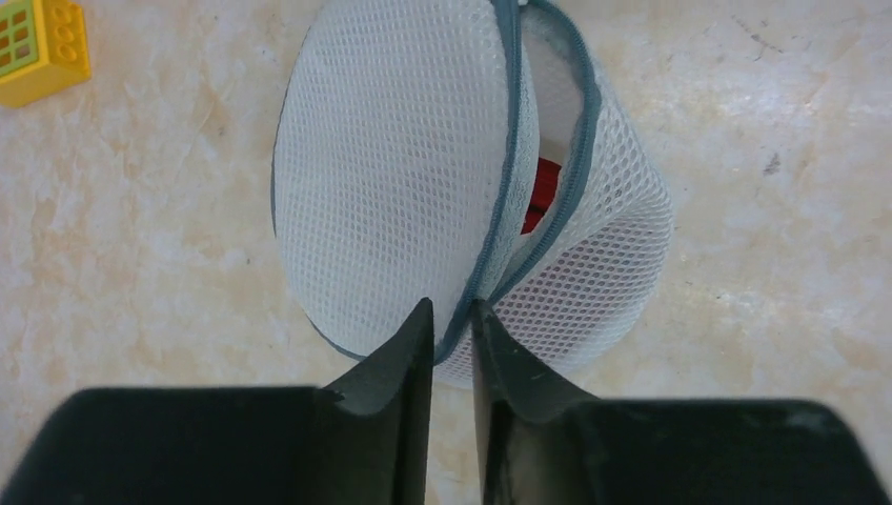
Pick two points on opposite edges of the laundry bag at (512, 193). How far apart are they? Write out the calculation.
Physical size: about 17.5 cm
Opposite edges: (271, 193), (668, 193)
Size in the image = 668 - 271 = 397 px
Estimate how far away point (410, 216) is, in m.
0.170
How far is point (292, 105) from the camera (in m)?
0.210
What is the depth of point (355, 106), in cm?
18.4
